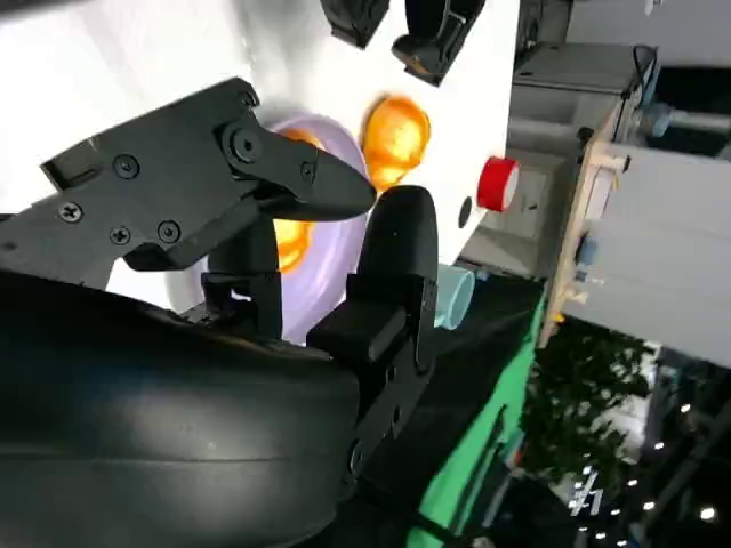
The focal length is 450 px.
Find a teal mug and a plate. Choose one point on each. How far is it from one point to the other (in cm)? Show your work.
Teal mug: pixel (451, 299), depth ≈ 51.8 cm
Plate: pixel (324, 244), depth ≈ 41.2 cm
Offset in the image plane ≈ 14.7 cm
Depth offset = 51.8 - 41.2 = 10.6 cm
Distance = √(offset in the image plane² + depth offset²) = √(14.7² + 10.6²) = 18.1 cm
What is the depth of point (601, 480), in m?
3.991
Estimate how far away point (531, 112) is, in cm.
220.2
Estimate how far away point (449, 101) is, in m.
0.567
